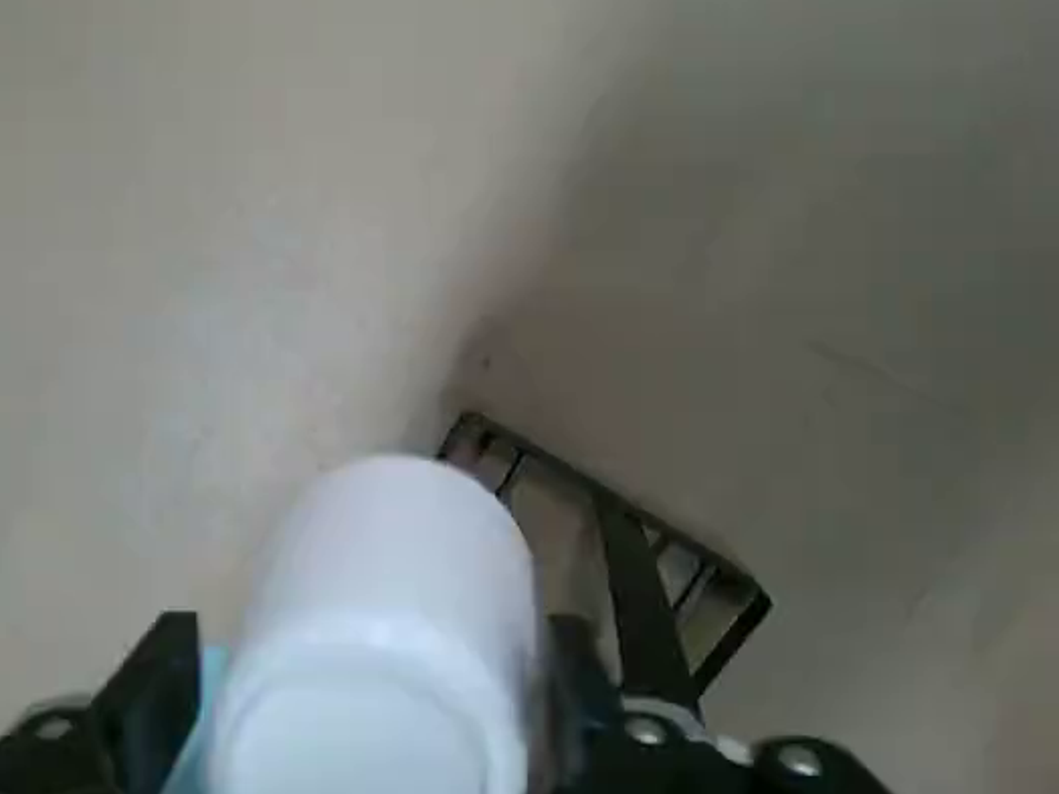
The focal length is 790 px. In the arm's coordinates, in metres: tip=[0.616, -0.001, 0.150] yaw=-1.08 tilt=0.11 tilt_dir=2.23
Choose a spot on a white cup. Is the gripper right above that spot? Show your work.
White cup: at (376, 671)
Where the gripper would land: (376, 645)
Error right in the picture ≈ 0.005 m
Error up in the picture ≈ 0.012 m, after correcting for the viewing angle (in raw pixels, the point is below the landing spot)
Picture right, in the arm's axes = (cos(yaw), sin(yaw)) = (cos(-1.08), sin(-1.08)) = (0.471, -0.882)
Picture up, in the arm's axes = (-sin(yaw), cos(yaw)) = (0.882, 0.471)
Move = error right * picture right + error up * picture up = 0.005 * (0.471, -0.882) + 0.012 * (0.882, 0.471) = (0.013, 0.001) m
Goal = tip + move = (0.616, -0.001) + (0.013, 0.001) = (0.629, 0.000) m
Length of the move = sqrt(0.013^2 + 0.001^2) = 0.013 m
Lined up (within 0.02 m)? 0.013 < 0.02, so yes
